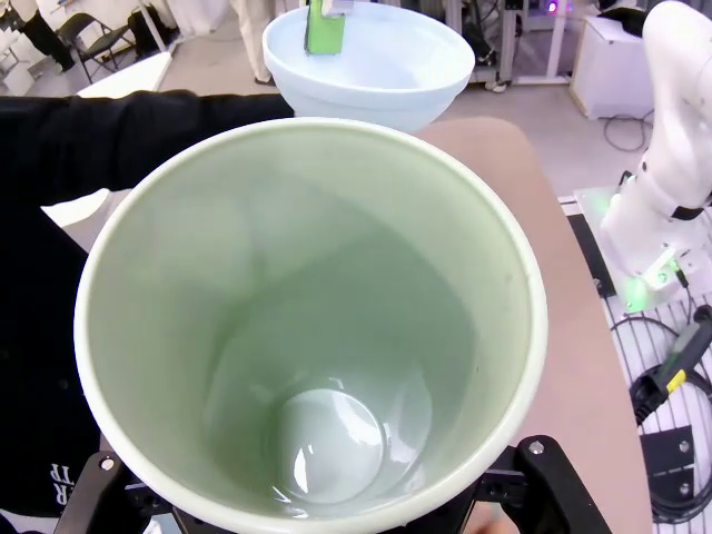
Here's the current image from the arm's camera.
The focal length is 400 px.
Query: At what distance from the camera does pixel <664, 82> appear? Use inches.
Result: Around 13.0 in
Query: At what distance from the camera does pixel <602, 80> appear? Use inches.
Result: Around 58.7 in
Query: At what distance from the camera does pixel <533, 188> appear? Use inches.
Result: Around 18.8 in
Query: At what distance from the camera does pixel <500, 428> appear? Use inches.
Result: Around 2.5 in
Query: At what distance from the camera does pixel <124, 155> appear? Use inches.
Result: Around 14.6 in
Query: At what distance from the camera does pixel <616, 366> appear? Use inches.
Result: Around 13.8 in
